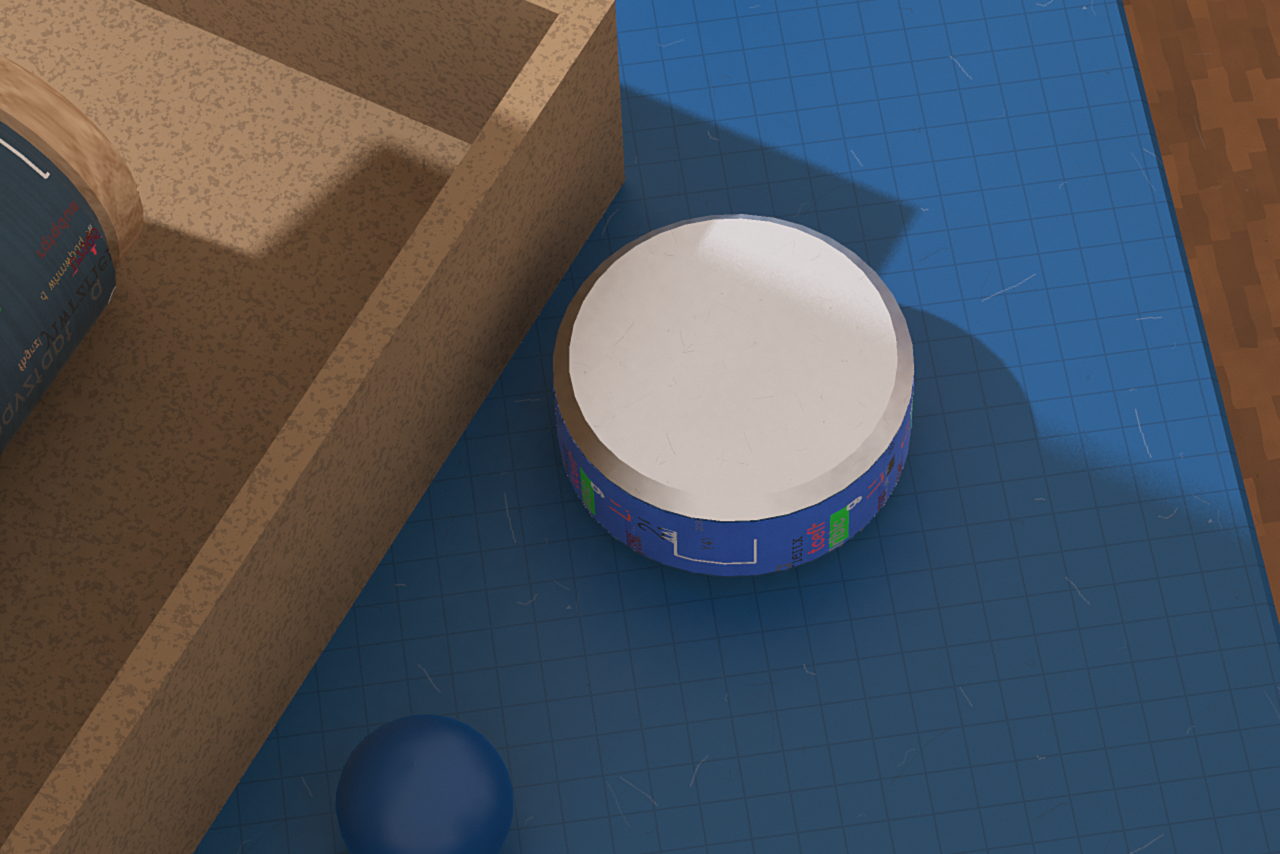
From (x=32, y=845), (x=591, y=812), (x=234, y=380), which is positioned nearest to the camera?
(x=32, y=845)

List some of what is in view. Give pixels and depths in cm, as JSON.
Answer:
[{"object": "ball", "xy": [424, 790], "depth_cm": 85.9}]

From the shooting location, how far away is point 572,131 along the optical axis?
934 mm

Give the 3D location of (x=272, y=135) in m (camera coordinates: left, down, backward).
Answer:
(0.093, -0.074, -0.994)

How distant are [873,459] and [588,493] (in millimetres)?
69

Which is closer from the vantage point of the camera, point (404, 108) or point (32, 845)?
point (32, 845)

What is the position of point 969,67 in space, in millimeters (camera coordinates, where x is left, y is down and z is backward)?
(-84, -92, -1003)

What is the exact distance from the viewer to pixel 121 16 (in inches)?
39.95

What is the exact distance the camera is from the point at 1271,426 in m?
1.978

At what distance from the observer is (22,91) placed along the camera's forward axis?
90.8 cm

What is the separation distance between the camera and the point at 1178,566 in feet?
3.040

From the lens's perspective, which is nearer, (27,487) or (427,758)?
(427,758)

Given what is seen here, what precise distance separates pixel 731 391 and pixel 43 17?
0.739 feet

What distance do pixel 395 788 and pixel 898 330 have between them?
16.6 cm

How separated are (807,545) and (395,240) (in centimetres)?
13.8

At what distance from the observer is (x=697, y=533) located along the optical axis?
90.7 cm

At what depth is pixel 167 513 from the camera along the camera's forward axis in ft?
3.078

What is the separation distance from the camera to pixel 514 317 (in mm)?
951
